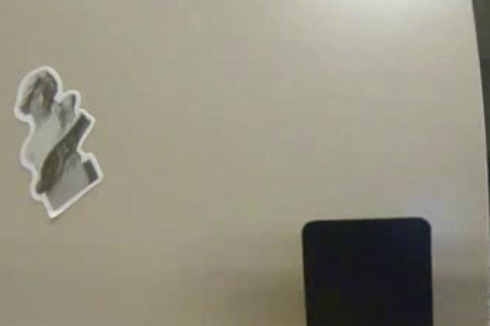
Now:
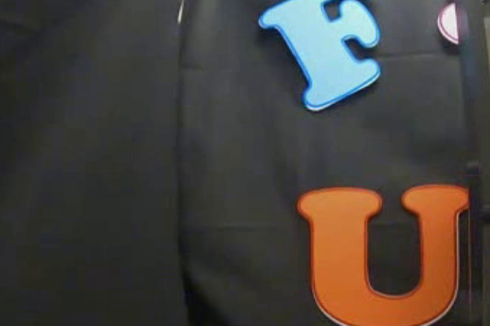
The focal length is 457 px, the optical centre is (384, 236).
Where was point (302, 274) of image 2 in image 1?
hidden
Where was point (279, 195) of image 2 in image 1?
hidden
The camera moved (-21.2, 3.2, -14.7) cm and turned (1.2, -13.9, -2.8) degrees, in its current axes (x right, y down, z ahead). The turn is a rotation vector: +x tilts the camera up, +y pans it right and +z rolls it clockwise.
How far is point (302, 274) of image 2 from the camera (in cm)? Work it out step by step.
In image 1: hidden, so can't triangulate
Estimated depth ~ 82.6 cm
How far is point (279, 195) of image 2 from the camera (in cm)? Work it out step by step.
In image 1: hidden, so can't triangulate
Estimated depth ~ 83.8 cm
